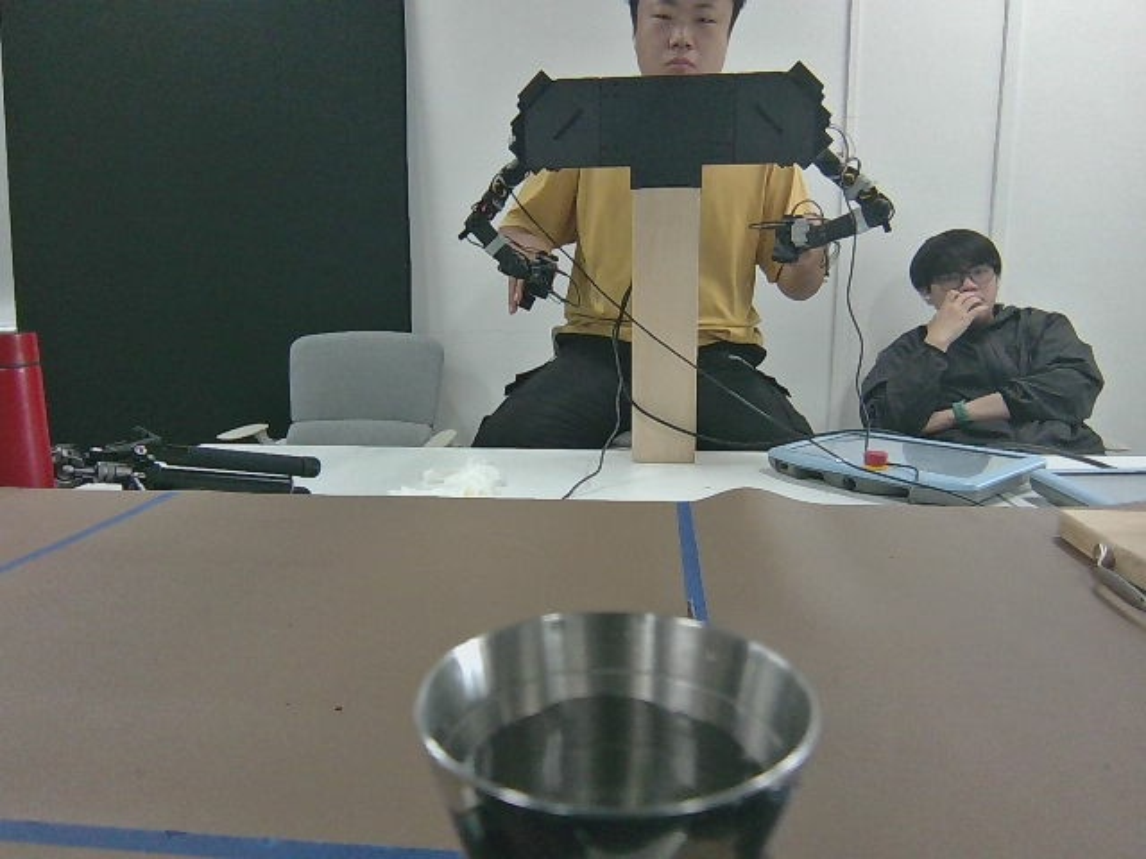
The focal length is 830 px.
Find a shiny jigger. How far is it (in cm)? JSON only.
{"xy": [586, 734], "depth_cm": 11.6}
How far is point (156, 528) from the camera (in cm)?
56.7
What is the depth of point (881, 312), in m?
2.42
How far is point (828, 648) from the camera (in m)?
0.38
